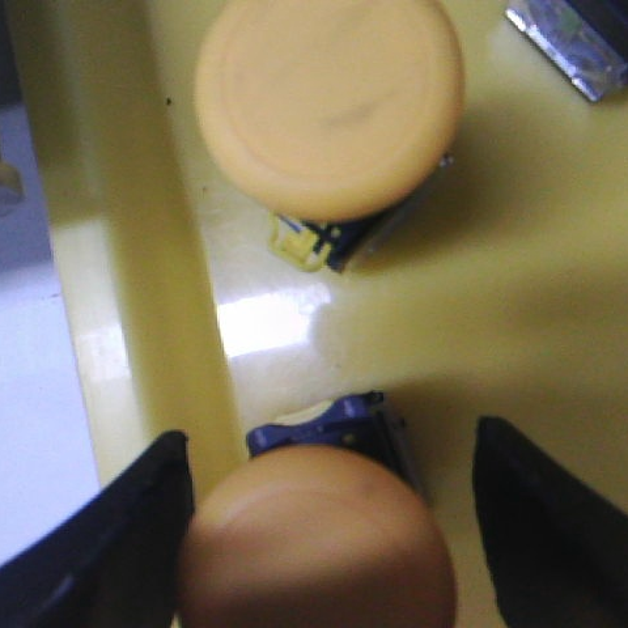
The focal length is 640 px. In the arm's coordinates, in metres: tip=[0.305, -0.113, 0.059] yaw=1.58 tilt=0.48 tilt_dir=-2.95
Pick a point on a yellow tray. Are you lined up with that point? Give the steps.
Yellow tray: pixel (561, 293)
Spot straight below the gripper: (343, 475)
Offset right in the picture ≈ 0.050 m
Offset up in the picture ≈ 0.037 m
Picture right, in the arm's axes = (cos(yaw), sin(yaw)) = (cos(1.58), sin(1.58)) = (-0.009, 1.000)
Picture up, in the arm's axes = (-sin(yaw), cos(yaw)) = (-1.000, -0.009)
Move = offset right · picture right + offset up · picture up = 0.050 · (-0.009, 1.000) + 0.037 · (-1.000, -0.009) = (-0.037, 0.050) m
New position = tip + move = (0.305, -0.113) + (-0.037, 0.050) = (0.268, -0.063) m
Distance to move = √((-0.037)² + 0.050²) = 0.062 m
Lined up (within 0.02 m)? 0.062 ≥ 0.02, so no
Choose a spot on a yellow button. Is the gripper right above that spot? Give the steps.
Yellow button: pixel (329, 98)
Spot straight below the gripper: (343, 475)
Offset right in the picture ≈ 0.003 m
Offset up in the picture ≈ 0.056 m
Picture right, in the arm's axes = (cos(yaw), sin(yaw)) = (cos(1.58), sin(1.58)) = (-0.009, 1.000)
Picture up, in the arm's axes = (-sin(yaw), cos(yaw)) = (-1.000, -0.009)
Move = offset right · picture right + offset up · picture up = 0.003 · (-0.009, 1.000) + 0.056 · (-1.000, -0.009) = (-0.056, 0.002) m
New position = tip + move = (0.305, -0.113) + (-0.056, 0.002) = (0.249, -0.111) m
Distance to move = √((-0.056)² + 0.002²) = 0.056 m
Lined up (within 0.02 m)? 0.056 ≥ 0.02, so no
